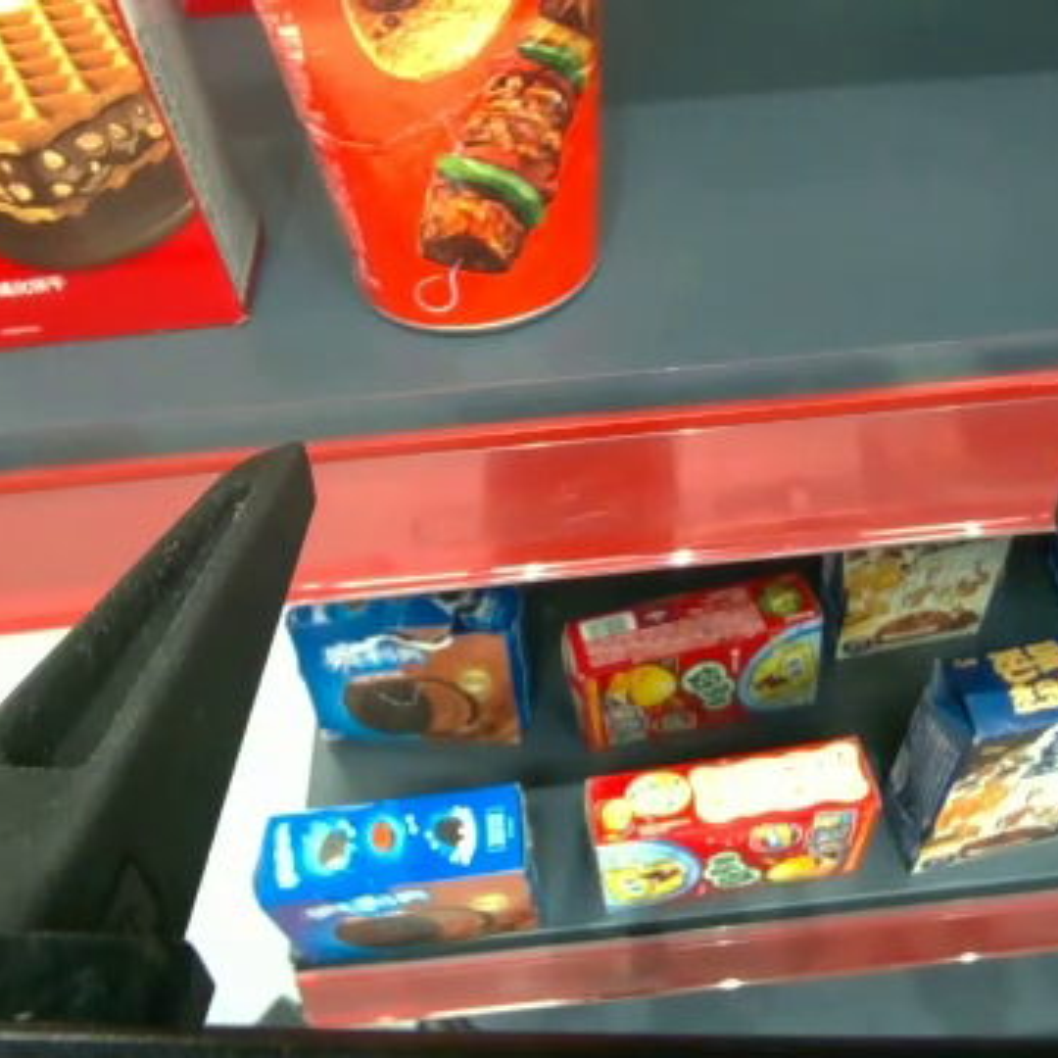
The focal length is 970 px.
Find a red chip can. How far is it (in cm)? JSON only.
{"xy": [442, 86], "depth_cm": 22.6}
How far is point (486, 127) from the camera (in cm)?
23.5
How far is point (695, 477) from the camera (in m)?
0.26
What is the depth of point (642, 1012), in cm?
58.5
